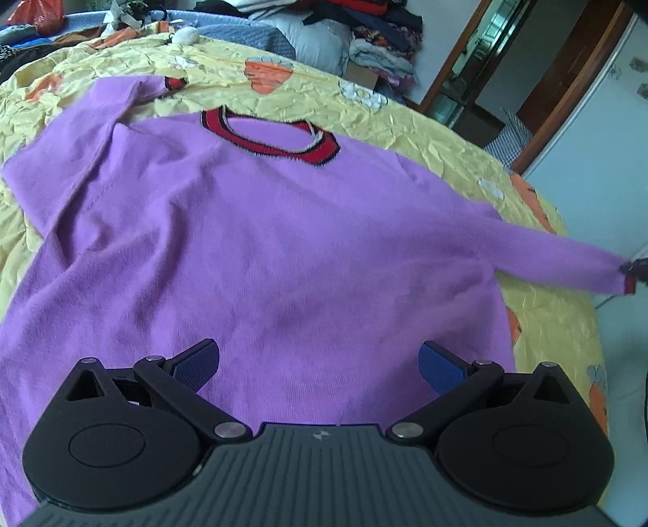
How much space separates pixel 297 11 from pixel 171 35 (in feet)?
4.13

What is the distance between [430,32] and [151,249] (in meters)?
2.30

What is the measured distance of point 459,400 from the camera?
2.76 inches

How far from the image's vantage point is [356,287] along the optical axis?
0.25 m

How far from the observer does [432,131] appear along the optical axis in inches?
20.23

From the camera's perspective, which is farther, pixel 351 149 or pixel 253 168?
pixel 351 149

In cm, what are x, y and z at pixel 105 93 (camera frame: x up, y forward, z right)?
(24.5, 28.2, -29.5)

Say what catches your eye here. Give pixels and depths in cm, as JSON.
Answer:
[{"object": "purple sweater", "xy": [251, 251], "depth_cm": 24.1}, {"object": "yellow sheet", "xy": [425, 133], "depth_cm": 49.3}]

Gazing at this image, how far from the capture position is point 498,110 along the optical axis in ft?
9.51

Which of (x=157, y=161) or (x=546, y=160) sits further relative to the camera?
(x=546, y=160)

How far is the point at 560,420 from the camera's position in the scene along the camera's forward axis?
5.0 centimetres

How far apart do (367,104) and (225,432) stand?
562 mm

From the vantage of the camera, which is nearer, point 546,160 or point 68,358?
point 68,358

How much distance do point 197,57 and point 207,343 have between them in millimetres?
573

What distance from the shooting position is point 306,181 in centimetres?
30.7

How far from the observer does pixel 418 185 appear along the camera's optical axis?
37.7cm

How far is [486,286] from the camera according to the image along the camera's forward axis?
30.5 cm

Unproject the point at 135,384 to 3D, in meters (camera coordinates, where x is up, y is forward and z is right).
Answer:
(-0.036, 0.080, -0.060)
